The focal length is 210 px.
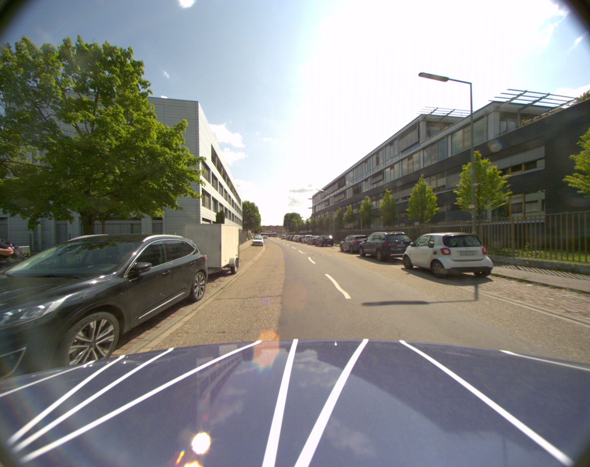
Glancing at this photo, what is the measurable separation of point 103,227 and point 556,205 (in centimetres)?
3178

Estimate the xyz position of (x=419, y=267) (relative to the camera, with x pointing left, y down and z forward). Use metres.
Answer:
(-4.76, 1.22, 8.02)

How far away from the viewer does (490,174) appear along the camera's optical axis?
35.8 ft

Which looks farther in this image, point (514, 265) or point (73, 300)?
point (514, 265)

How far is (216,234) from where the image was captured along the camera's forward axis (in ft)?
23.8

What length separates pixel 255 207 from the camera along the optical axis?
259 feet

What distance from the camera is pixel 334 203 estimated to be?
188 ft

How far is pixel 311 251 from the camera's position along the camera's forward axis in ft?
69.7

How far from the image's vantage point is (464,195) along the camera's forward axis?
1143cm

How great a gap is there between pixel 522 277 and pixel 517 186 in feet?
48.8

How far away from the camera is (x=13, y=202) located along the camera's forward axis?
7.16 metres

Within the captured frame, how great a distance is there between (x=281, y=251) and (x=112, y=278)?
1680cm

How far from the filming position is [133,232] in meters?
20.6

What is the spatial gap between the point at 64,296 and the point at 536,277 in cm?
1125

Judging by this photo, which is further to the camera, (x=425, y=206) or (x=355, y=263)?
(x=425, y=206)

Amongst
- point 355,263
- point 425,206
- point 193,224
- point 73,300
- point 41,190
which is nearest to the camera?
point 73,300

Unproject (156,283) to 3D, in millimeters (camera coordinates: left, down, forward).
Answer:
(2369, 806, 3503)

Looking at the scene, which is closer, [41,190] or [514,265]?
[41,190]

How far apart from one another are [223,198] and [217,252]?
3059 cm

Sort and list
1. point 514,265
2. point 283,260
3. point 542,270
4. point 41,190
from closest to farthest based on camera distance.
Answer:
point 41,190
point 542,270
point 514,265
point 283,260

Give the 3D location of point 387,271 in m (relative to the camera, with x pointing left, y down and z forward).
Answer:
(-4.05, 1.55, 9.16)

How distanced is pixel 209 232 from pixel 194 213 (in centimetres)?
1588

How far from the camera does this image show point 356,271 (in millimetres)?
9043
